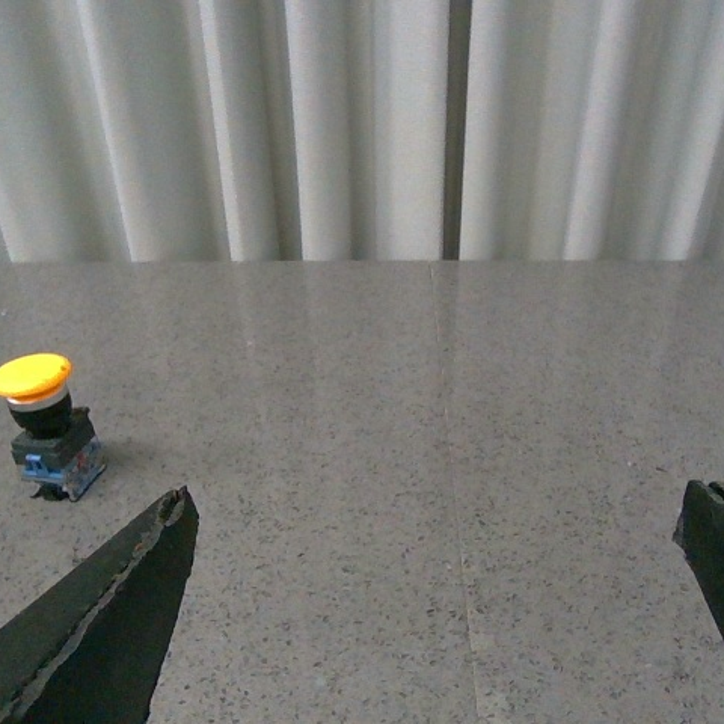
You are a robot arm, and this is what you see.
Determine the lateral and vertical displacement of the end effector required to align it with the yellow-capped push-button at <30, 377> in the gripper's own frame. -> left 18.0 centimeters, down 8.5 centimeters
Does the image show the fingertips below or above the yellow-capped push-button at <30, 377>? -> below
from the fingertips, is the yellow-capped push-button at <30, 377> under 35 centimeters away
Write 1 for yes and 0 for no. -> 1
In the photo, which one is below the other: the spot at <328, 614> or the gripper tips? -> the spot at <328, 614>
